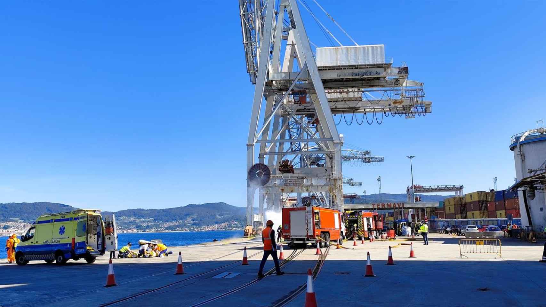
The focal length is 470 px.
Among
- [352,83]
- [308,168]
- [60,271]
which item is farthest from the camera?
[308,168]

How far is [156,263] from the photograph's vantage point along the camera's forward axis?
21969mm

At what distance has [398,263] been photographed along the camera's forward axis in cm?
1911

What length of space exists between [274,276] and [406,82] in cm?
3773

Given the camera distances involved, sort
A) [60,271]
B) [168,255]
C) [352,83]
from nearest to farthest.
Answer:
[60,271]
[168,255]
[352,83]

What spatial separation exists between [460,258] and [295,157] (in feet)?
130

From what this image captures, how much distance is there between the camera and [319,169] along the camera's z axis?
57781mm

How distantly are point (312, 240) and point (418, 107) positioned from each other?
27839 mm

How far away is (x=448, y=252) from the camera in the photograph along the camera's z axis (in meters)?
25.5

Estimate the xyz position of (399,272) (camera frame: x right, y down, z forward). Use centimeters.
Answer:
(426, 401, 1582)

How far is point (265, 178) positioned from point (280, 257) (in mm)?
22869

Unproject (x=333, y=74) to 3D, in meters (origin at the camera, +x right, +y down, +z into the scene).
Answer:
(5.77, -7.62, 45.22)

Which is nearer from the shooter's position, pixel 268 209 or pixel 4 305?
pixel 4 305

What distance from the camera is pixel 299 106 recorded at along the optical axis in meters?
54.9

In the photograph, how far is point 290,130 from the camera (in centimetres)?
7500

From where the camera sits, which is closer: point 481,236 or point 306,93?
point 481,236

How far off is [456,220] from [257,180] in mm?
45202

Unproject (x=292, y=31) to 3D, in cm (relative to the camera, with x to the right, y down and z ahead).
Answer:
(186, -1194, 4584)

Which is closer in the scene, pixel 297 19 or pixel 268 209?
pixel 297 19

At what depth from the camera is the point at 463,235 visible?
50156 millimetres

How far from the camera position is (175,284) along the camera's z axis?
44.5ft

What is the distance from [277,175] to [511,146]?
958 inches

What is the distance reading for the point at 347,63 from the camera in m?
44.5
